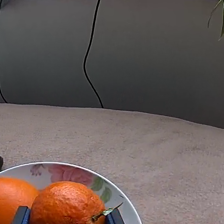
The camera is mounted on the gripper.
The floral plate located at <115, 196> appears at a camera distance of 19.4 cm.
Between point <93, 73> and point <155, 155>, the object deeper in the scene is point <93, 73>.
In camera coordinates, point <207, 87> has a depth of 43.3 cm.
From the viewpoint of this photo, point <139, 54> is 42.4 cm away.
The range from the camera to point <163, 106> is 47.1 cm.
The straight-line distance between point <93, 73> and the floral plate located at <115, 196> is 30.9 cm.
